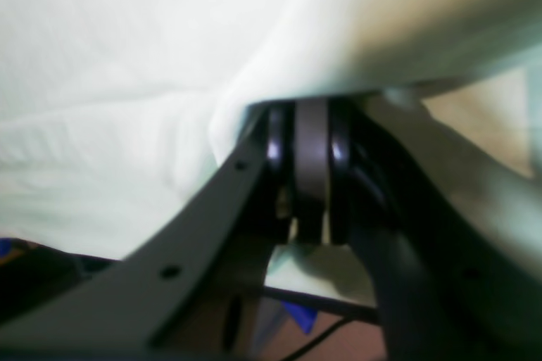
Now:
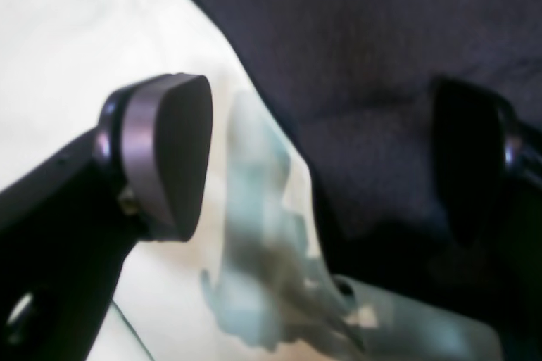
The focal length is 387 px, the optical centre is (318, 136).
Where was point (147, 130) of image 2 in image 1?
moved
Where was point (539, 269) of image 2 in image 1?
on the gripper
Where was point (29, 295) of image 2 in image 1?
on the gripper
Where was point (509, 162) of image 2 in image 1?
on the gripper
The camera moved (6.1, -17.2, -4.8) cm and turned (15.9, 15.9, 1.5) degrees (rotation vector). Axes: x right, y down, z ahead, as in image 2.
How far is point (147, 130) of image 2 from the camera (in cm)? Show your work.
In image 1: it moved, so can't triangulate
Estimated depth: about 7.2 cm
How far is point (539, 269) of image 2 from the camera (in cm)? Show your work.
In image 1: it moves with the camera, so can't triangulate
Estimated depth: about 6.9 cm
